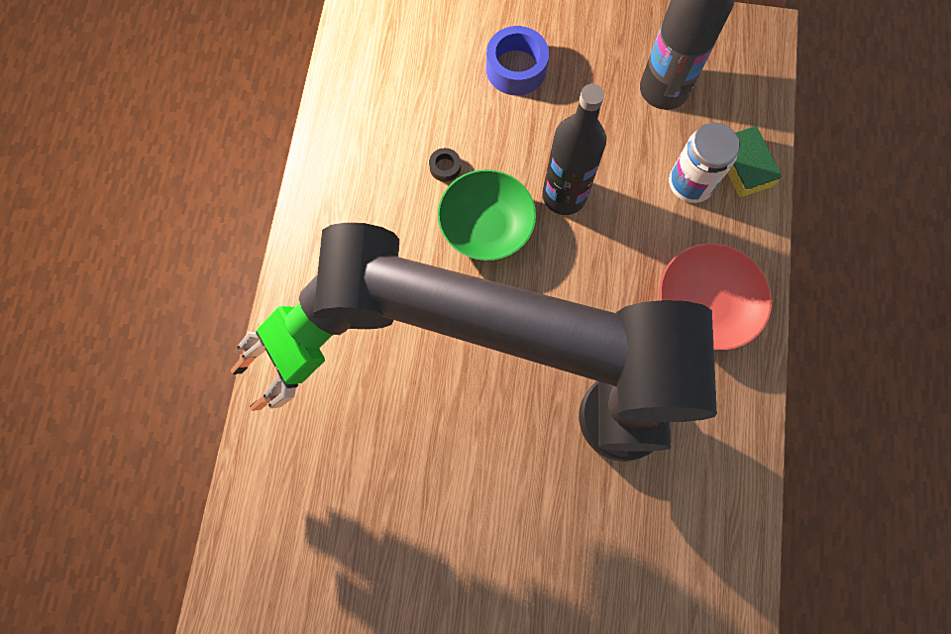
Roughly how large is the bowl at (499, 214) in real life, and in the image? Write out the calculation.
Actual size ≈ 15.7 cm
Edges: (438, 214), (535, 214)
Apparent size = 535 − 438 = 97 px
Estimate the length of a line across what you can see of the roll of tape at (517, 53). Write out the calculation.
Actual size ≈ 11.8 cm
Edges: (517, 26), (517, 95)
Apparent size = 95 − 26 = 69 px
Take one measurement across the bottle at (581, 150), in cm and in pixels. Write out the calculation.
Actual size ≈ 7.3 cm
Edges: (553, 141), (601, 157)
Apparent size = √((601 − 553)² + (157 − 141)²) = 51 px
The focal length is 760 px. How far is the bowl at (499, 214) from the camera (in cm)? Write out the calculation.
Depth = focal length × actual size ÷ apparent size = 760 × 15.7 ÷ 97 = 123.0 cm
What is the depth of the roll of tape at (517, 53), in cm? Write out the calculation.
Depth = focal length × actual size ÷ apparent size = 760 × 11.8 ÷ 69 = 130.0 cm
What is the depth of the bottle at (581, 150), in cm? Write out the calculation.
Depth = focal length × actual size ÷ apparent size = 760 × 7.3 ÷ 51 = 108.8 cm
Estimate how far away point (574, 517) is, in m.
1.129
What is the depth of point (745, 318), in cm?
120.3
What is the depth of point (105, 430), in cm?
205.5
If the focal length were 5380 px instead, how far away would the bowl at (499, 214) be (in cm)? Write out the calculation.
Depth = focal length × actual size ÷ apparent size = 5380 × 15.7 ÷ 97 = 870.8 cm
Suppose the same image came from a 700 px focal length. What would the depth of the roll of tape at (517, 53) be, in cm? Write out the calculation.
Depth = focal length × actual size ÷ apparent size = 700 × 11.8 ÷ 69 = 119.7 cm
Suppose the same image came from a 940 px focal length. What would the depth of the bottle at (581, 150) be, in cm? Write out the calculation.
Depth = focal length × actual size ÷ apparent size = 940 × 7.3 ÷ 51 = 134.5 cm
